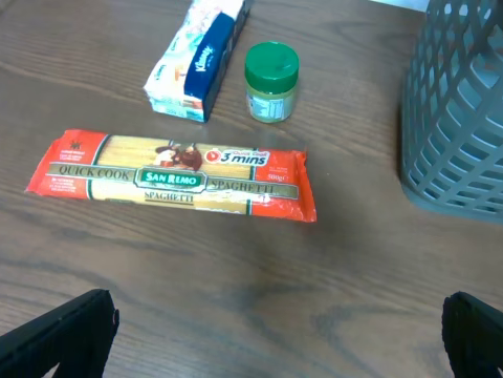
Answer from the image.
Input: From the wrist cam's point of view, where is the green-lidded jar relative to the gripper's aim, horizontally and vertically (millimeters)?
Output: 8 mm left, 30 mm up
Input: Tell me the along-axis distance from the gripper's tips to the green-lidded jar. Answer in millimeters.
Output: 360 mm
